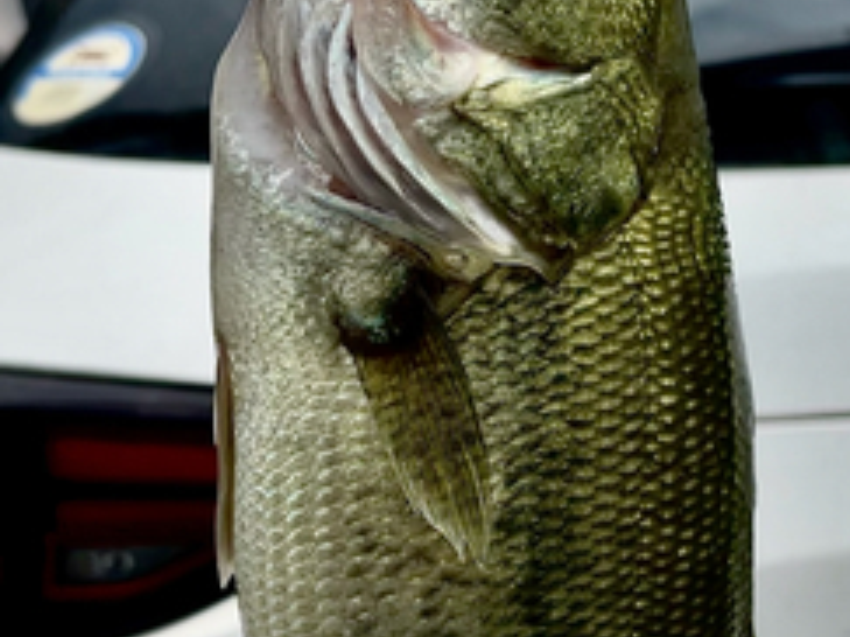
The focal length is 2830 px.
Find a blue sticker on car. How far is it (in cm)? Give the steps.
Location: (78, 75)
Endpoints: (15, 117), (141, 33)
Apparent size = sqrt((141 - 15)**2 + (117 - 33)**2) = 151 px
Actual size ~ 8.0 cm
Distance = focal length * actual size / apparent size = 2830 * 8.0 / 151 = 149.9 cm
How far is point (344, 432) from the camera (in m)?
1.09
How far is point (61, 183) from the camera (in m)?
1.43
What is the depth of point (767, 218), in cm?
156.7
